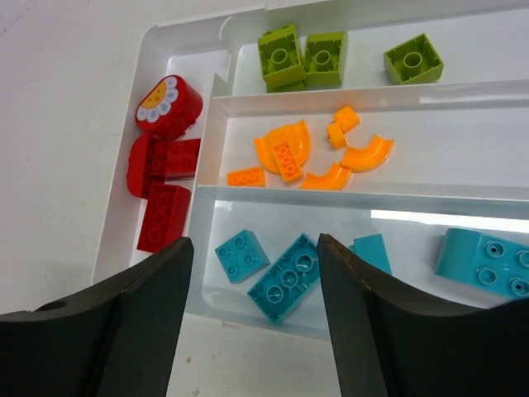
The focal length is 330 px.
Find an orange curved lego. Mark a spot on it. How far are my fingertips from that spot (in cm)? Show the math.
Where the fingertips would meet: at (254, 243), depth ≈ 14.9 cm
Orange curved lego: at (360, 160), depth ≈ 25.4 cm
Forward = object depth − fingertip depth = 25.4 − 14.9 = 10.5 cm
Right of the fingertips ≈ 7.9 cm
Down from the fingertips ≈ -5.0 cm
Total distance = √(forward² + right² + down²) = √(10.5² + 7.9² + (-5.0)²) = 14.1 cm
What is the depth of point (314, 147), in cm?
27.7
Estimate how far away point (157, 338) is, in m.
0.10
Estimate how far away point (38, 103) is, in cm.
43.5
